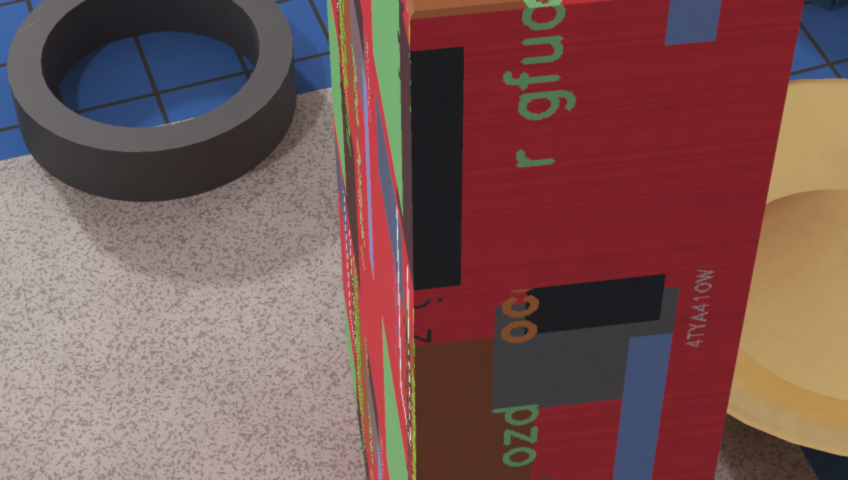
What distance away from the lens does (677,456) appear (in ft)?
1.186

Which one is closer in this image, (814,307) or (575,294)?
(575,294)

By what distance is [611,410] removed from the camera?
347mm

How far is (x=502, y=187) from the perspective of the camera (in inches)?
11.78

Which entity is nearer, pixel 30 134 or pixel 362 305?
pixel 362 305

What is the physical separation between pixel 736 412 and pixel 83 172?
0.770ft

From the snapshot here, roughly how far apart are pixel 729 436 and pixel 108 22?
276 mm

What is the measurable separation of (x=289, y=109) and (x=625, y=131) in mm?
373

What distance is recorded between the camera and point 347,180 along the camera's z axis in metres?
0.488

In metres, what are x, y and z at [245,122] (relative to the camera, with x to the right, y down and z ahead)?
(-0.060, -0.040, 0.630)

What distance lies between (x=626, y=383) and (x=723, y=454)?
0.763 ft

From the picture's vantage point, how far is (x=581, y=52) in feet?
0.918

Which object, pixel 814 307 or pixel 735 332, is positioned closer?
pixel 735 332

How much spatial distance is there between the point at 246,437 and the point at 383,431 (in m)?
0.133

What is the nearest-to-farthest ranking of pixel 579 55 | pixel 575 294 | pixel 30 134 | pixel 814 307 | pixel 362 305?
pixel 579 55, pixel 575 294, pixel 362 305, pixel 814 307, pixel 30 134

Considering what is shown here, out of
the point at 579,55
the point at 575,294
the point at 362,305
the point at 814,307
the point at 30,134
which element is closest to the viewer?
the point at 579,55

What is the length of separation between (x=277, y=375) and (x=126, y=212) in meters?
0.089

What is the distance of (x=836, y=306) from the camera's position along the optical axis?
599 millimetres

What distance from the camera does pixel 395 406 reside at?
15.45 inches

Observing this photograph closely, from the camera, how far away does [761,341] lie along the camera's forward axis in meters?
0.589

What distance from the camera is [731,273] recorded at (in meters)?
0.323

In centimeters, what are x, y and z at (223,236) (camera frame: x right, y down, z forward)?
(-6.7, -0.1, 62.6)

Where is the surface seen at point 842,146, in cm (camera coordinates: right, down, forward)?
(14.3, -3.2, 63.8)
